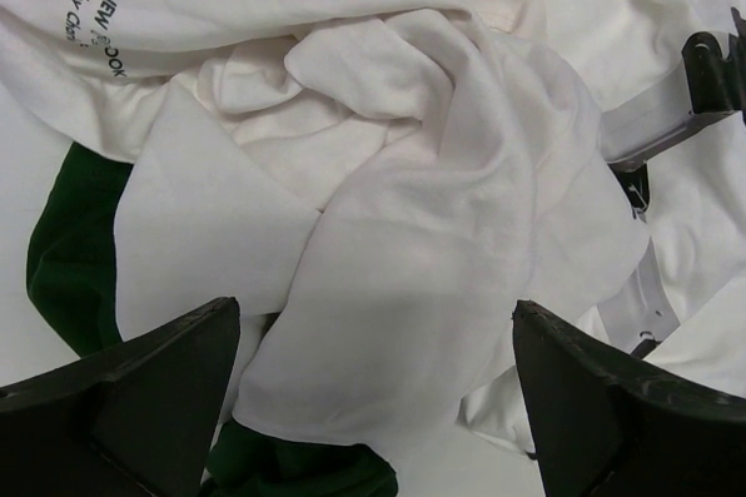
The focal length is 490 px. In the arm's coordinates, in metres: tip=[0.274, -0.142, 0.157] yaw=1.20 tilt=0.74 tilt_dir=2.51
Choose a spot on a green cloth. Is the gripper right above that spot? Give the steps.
Green cloth: at (279, 495)
Where the gripper would land: (347, 272)
Error right in the picture: about -0.032 m
Error up in the picture: about -0.111 m
Picture right, in the arm's axes = (cos(yaw), sin(yaw)) = (cos(1.20), sin(1.20)) = (0.362, 0.932)
Picture up, in the arm's axes = (-sin(yaw), cos(yaw)) = (-0.932, 0.362)
Move = error right * picture right + error up * picture up = -0.032 * (0.362, 0.932) + (-0.111) * (-0.932, 0.362) = (0.092, -0.070) m
Target = tip + move = (0.274, -0.142) + (0.092, -0.070) = (0.366, -0.212) m
Distance to move = sqrt(0.092^2 + (-0.070)^2) = 0.116 m
Lined up (within 0.02 m)? 0.116 >= 0.02, so no
